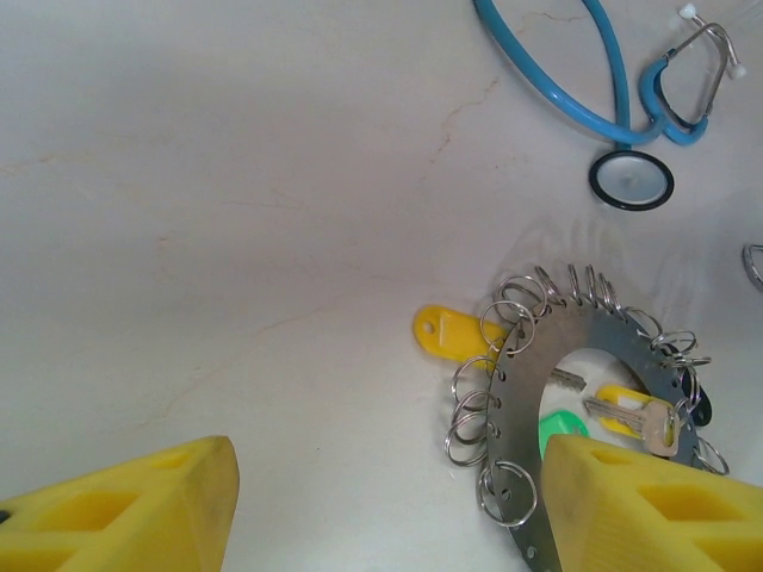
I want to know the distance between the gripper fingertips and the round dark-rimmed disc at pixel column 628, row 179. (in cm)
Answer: 26
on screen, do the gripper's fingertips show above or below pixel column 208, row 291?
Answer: below
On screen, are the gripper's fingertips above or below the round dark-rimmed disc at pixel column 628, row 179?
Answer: below
